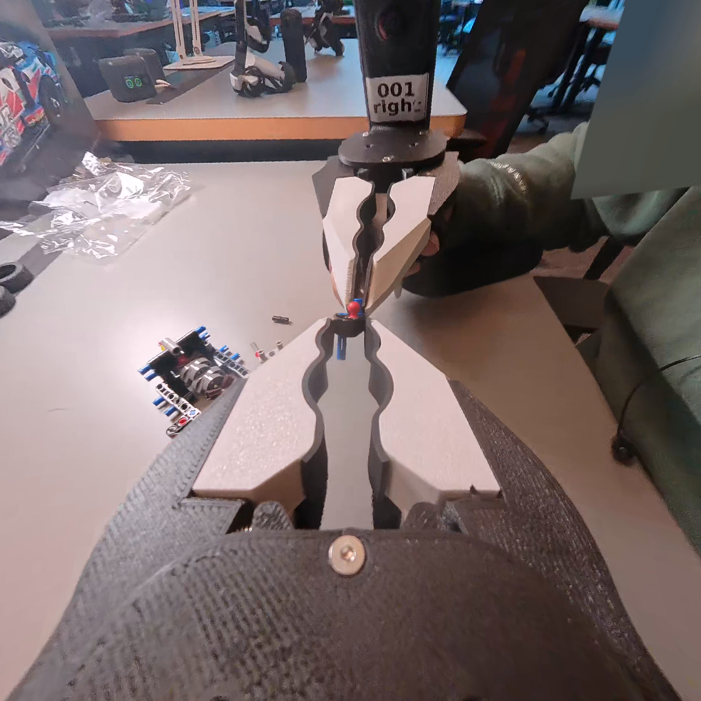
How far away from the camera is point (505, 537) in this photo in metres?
0.06

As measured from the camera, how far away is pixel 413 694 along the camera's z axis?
0.04 metres

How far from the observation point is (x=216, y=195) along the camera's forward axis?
0.47 metres

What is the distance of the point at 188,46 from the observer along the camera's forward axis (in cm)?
102.5

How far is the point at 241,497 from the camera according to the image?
0.06 m

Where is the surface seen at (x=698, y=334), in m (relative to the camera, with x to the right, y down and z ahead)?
(0.202, -0.010, 0.174)

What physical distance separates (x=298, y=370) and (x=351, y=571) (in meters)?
0.06

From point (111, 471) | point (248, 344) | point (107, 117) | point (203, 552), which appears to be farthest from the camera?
point (107, 117)

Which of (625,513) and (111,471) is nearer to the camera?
(625,513)

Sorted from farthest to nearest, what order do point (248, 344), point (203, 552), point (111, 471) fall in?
point (248, 344)
point (111, 471)
point (203, 552)

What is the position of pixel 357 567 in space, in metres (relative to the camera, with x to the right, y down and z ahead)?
(0.001, 0.037, 0.051)

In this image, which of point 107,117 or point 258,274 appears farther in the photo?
point 107,117

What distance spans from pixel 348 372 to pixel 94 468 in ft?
0.63

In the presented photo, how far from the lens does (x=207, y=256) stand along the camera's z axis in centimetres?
36.5

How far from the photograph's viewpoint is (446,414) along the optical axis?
8.3 cm

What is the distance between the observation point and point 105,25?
2169 mm

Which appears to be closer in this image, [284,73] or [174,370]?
[174,370]

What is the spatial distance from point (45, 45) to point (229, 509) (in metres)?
0.69

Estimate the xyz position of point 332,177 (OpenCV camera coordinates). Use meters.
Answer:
(-0.012, -0.113, 0.195)

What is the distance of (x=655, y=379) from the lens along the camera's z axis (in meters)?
0.20

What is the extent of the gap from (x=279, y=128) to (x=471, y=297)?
46.5cm

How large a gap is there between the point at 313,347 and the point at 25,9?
2.138 ft

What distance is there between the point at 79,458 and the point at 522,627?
0.28 m
